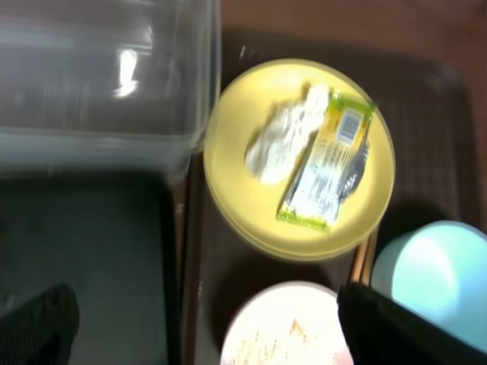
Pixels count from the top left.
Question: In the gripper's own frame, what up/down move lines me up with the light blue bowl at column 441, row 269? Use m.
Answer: 0.148 meters down

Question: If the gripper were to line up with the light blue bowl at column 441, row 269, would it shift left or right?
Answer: Right

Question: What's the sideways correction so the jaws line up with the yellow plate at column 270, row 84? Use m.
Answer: 0.062 meters right

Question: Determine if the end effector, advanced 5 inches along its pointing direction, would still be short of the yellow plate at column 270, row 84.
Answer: Yes

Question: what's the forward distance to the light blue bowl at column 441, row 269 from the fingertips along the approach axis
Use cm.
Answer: 18.4 centimeters

